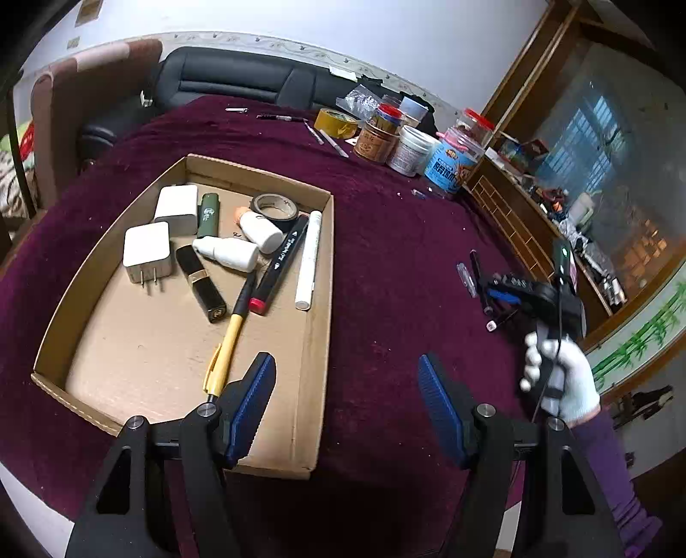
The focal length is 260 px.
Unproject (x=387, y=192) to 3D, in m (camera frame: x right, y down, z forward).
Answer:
(0.080, -0.182, 0.459)

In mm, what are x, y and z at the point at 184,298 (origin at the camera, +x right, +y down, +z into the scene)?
(-131, 6, 188)

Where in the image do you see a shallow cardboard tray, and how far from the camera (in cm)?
[320,309], 21.0 cm

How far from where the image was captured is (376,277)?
0.300 meters

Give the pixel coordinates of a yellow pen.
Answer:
[227, 339]

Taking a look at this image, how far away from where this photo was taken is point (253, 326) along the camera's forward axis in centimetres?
20.1

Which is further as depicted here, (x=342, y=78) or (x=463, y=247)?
(x=342, y=78)

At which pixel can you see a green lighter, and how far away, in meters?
(209, 215), 0.237 meters

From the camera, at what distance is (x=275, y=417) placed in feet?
0.545

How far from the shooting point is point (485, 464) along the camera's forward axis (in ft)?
0.163

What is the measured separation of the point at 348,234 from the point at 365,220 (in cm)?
5.2

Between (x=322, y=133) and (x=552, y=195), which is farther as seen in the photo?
(x=552, y=195)

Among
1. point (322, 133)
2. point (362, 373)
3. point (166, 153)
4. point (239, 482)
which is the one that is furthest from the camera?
point (322, 133)

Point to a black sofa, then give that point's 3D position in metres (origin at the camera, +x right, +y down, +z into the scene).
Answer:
[232, 82], at (-0.598, -1.112, 0.983)

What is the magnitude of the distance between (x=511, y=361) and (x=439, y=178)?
1.373 ft

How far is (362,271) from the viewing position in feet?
0.973

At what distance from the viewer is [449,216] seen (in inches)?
20.31

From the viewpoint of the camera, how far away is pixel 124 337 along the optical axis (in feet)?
0.479

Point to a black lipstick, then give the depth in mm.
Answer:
(200, 283), 185 mm

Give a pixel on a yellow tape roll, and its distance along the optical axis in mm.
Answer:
[337, 122], 533 mm

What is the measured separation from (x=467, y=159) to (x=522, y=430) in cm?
57.6

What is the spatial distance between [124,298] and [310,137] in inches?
19.19

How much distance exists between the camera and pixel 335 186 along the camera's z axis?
0.396 meters
